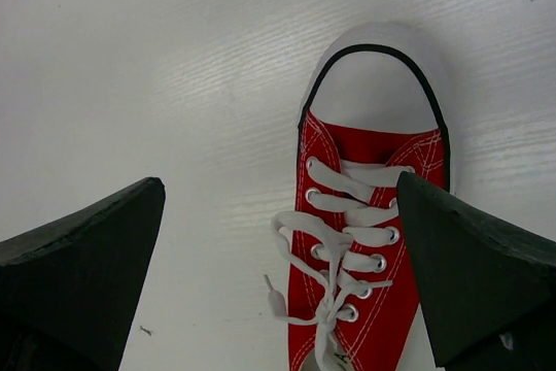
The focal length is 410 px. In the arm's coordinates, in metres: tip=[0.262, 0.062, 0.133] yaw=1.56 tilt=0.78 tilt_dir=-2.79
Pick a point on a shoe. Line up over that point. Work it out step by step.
Shoe: pixel (372, 127)
Spot straight below the gripper: (324, 149)
Offset right in the picture ≈ 0.024 m
Offset up in the picture ≈ 0.011 m
Picture right, in the arm's axes = (cos(yaw), sin(yaw)) = (cos(1.56), sin(1.56)) = (0.011, 1.000)
Picture up, in the arm's axes = (-sin(yaw), cos(yaw)) = (-1.000, 0.011)
Move = offset right * picture right + offset up * picture up = 0.024 * (0.011, 1.000) + 0.011 * (-1.000, 0.011) = (-0.011, 0.024) m
New position = tip + move = (0.262, 0.062) + (-0.011, 0.024) = (0.251, 0.086) m
Distance to move = sqrt((-0.011)^2 + 0.024^2) = 0.026 m
Lined up to begin with (within 0.02 m)? 0.026 >= 0.02, so no
